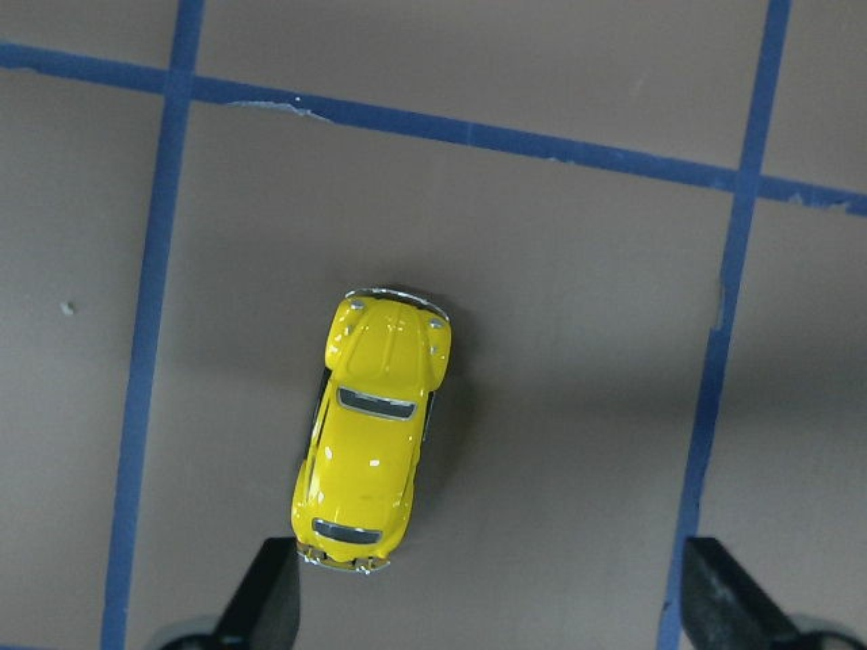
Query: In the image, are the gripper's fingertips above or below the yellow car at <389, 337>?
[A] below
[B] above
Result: A
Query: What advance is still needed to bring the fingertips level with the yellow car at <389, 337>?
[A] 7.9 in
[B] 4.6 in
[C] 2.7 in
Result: C
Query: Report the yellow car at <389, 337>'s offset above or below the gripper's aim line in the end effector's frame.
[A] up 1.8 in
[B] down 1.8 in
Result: A
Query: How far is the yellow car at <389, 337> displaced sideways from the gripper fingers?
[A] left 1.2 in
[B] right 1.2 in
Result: A
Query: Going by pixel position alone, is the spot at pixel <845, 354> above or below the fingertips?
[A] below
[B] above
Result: B
